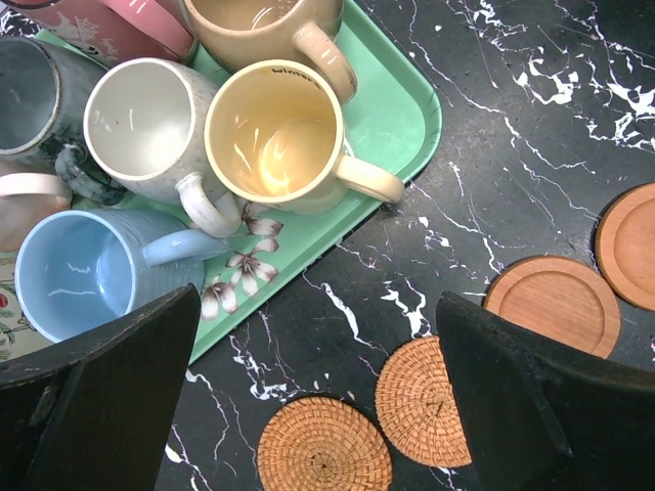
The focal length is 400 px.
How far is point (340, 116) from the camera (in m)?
0.216
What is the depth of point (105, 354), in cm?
8.7
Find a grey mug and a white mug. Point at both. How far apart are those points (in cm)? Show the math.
Grey mug: pixel (26, 97), depth: about 29.3 cm
White mug: pixel (143, 123), depth: about 28.8 cm
Difference in the image plane: about 9.3 cm
Depth difference = 29.3 - 28.8 = 0.5 cm
Straight-line distance = sqrt(difference in the image plane^2 + depth difference^2) = sqrt(9.3^2 + 0.5^2) = 9.3 cm
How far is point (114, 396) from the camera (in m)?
0.091
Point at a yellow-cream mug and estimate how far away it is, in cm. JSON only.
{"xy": [271, 138], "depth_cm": 30.7}
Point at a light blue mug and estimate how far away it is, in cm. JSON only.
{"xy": [72, 276], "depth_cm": 30.2}
